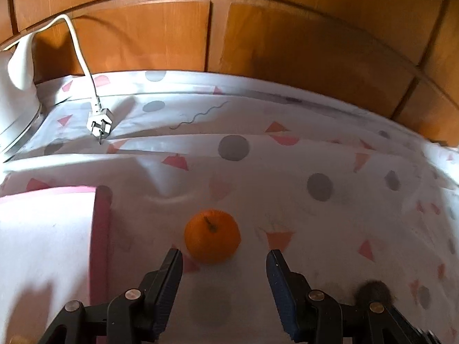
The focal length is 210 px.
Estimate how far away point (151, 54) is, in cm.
26.1
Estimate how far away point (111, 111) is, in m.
0.25
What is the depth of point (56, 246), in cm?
13.5
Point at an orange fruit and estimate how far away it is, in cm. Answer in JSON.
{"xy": [212, 236], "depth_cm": 13.5}
